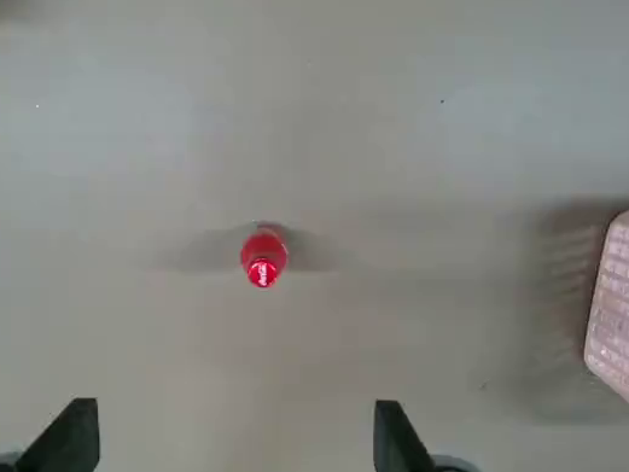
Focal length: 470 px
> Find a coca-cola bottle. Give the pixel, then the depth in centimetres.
x=262, y=257, 47 centimeters
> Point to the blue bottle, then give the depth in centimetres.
I can't answer that: there isn't a blue bottle in the photo.
